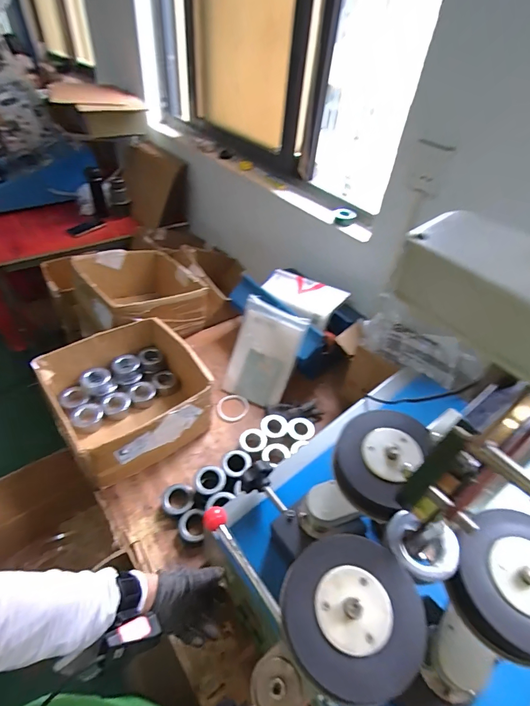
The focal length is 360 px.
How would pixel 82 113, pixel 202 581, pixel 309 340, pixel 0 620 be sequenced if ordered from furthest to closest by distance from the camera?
pixel 82 113
pixel 309 340
pixel 202 581
pixel 0 620

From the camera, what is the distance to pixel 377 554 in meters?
0.388

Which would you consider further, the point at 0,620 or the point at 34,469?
the point at 34,469

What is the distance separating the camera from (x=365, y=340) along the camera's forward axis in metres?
0.957

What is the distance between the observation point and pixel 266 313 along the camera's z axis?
102.0 cm

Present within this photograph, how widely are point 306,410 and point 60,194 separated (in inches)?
57.95

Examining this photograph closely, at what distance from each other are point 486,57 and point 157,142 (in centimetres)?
125.4

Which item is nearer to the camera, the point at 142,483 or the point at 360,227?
the point at 142,483

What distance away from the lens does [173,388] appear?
102.0 cm

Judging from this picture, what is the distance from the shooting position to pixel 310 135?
1333 mm

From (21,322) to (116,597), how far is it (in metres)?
1.515

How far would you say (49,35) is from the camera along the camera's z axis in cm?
196.2

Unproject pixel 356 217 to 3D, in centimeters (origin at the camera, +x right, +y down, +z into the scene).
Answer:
(27.3, -40.5, 108.2)

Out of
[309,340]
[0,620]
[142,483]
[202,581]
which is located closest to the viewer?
[0,620]

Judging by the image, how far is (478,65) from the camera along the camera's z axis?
0.791 m

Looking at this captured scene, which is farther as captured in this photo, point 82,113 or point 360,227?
point 82,113

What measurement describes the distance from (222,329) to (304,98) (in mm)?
887

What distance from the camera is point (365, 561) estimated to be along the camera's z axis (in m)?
0.379

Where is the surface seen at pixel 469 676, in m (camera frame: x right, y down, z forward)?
(0.220, 0.347, 0.389)

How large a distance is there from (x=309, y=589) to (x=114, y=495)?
599 millimetres

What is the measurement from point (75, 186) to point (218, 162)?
661 mm

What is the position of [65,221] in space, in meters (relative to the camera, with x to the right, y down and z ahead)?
(-0.842, -0.557, 1.536)

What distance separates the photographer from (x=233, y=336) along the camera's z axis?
1.206m
